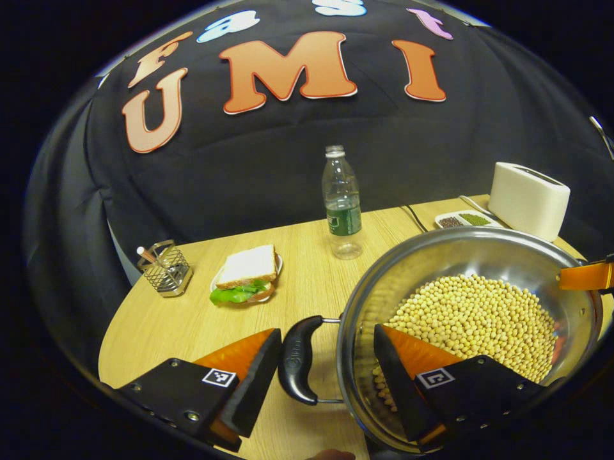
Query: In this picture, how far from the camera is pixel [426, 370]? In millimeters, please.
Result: 62
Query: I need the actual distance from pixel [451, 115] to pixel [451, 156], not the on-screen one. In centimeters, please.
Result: 15.0
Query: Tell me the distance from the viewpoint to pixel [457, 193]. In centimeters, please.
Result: 53.6
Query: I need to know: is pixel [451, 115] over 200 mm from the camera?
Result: Yes.
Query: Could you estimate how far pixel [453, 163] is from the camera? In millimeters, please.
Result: 481
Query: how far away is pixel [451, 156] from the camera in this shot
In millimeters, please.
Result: 470
